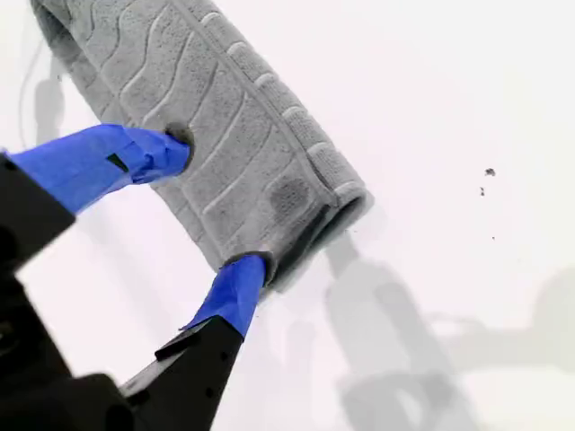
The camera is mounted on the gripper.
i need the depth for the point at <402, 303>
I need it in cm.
19.9 cm
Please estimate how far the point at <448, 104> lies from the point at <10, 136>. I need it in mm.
424 mm
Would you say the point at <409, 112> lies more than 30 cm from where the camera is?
No
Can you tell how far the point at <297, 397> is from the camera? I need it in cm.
23.1 cm
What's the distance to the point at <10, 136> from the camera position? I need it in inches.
16.2 in
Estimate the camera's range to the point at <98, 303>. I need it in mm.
344 mm
